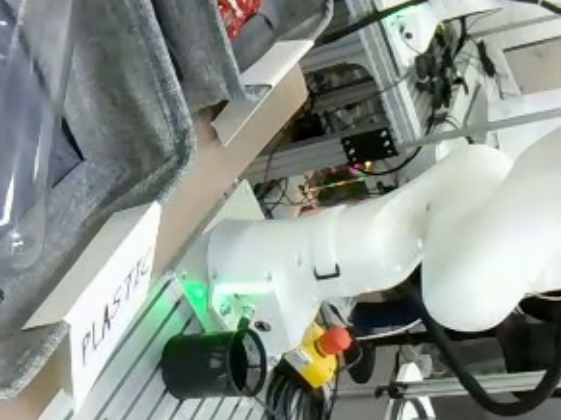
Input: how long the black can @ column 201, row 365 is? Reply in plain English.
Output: close to 13.0cm
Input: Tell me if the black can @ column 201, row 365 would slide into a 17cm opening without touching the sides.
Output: Yes.
